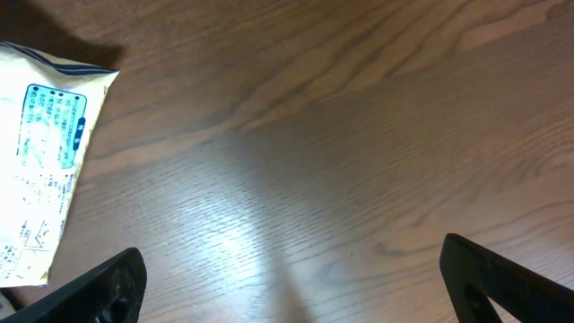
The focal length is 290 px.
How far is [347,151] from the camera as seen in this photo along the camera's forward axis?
0.962 feet

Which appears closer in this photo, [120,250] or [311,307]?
[120,250]

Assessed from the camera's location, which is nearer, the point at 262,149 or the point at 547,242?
the point at 262,149

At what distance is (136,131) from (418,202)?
0.984 feet

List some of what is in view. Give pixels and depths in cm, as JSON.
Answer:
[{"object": "snack bag", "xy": [45, 170], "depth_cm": 21.3}]

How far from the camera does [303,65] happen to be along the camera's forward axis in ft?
0.849

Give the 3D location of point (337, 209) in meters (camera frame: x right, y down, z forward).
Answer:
(0.057, 0.053, 0.313)

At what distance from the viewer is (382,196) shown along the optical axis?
0.318 metres

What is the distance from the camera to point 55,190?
8.81 inches

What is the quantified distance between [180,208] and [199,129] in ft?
0.264

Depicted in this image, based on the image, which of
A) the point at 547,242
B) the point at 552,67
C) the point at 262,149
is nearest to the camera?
the point at 262,149

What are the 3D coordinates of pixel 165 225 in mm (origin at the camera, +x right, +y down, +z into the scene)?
(-116, 64, 283)

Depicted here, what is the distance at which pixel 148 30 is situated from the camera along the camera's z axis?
228 mm

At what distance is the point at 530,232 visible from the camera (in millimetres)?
379

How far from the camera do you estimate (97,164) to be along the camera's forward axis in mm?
253

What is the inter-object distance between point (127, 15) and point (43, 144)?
0.113 meters

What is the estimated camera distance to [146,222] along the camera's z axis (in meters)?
0.278

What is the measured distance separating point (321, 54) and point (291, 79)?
0.112ft
